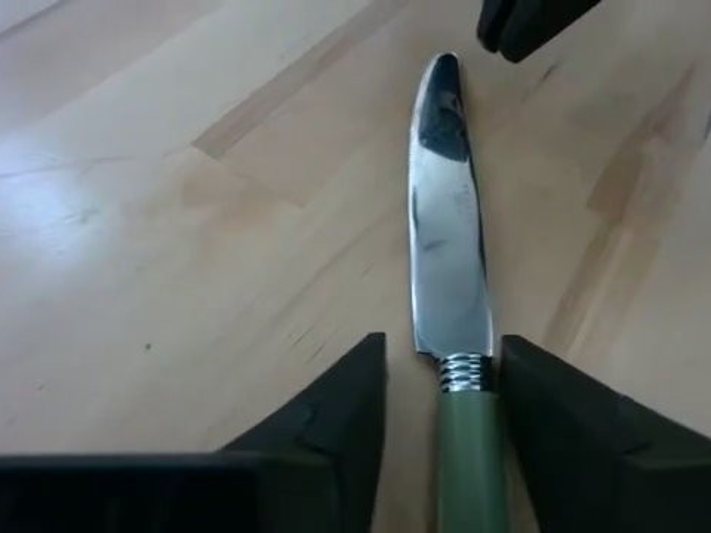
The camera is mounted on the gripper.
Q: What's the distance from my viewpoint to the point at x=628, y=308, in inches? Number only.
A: 4.5
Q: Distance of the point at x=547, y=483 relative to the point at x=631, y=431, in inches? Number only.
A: 0.9
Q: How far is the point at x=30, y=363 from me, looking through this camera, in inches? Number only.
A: 4.6
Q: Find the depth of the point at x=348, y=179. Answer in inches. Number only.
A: 5.5
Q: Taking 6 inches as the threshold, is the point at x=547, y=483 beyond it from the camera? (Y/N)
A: N.
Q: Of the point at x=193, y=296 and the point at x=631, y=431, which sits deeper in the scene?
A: point at x=193, y=296
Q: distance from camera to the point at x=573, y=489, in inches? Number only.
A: 2.7
